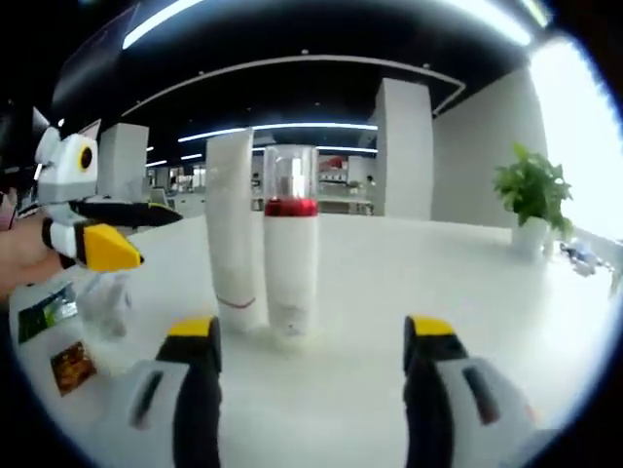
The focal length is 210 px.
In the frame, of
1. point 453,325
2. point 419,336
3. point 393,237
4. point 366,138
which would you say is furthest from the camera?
point 366,138

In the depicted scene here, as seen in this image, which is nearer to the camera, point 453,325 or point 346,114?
point 453,325

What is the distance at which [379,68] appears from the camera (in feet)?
6.697

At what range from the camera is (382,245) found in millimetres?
504

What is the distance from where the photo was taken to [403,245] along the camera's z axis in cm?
50.4

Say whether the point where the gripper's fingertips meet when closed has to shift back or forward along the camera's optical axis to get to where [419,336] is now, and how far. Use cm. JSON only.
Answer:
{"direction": "back", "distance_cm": 5.6}

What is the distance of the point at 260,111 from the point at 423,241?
431.5 cm

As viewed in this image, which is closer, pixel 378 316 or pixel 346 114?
pixel 378 316

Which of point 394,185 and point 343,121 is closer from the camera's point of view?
point 394,185

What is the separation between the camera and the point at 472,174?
2.097 meters

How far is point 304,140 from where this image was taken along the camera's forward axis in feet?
15.316

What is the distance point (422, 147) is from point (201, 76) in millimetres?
3408

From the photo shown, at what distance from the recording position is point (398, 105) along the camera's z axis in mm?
2217

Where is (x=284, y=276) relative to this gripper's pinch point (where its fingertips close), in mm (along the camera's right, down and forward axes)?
(-30, -23, 15)

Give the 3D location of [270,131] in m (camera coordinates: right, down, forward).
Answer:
(-1.022, -2.532, 4.674)

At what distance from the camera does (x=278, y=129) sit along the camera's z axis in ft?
15.197

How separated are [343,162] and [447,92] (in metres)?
2.897

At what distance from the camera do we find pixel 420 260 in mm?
387

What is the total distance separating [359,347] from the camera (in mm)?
164

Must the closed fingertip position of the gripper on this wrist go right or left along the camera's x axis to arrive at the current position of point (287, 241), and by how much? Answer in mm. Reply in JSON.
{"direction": "left", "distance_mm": 27}

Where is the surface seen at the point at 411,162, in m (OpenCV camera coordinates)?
(1.333, -0.911, 2.366)

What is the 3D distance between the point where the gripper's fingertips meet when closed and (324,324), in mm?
84

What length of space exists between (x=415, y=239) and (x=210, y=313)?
1.881 ft

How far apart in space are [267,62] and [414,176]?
250.3 centimetres

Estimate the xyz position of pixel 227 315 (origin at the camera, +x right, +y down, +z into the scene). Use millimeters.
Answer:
(-79, 79, 170)

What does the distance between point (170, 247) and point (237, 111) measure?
4.279 meters

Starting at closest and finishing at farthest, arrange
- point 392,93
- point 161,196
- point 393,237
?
1. point 393,237
2. point 392,93
3. point 161,196
